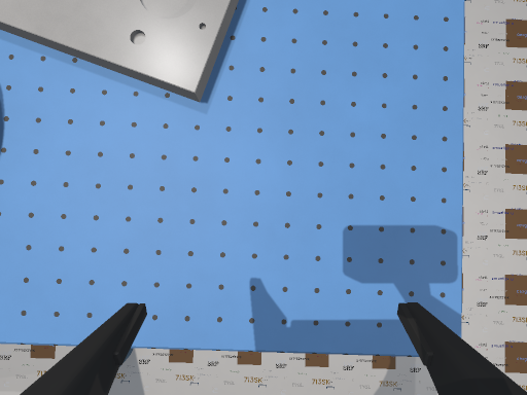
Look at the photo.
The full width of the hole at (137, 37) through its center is 10 mm.
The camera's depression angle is 87 degrees.
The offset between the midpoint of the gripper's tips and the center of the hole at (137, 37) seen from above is 170 mm.
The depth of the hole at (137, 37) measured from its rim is 4 mm.
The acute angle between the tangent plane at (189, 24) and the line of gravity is 90 degrees.
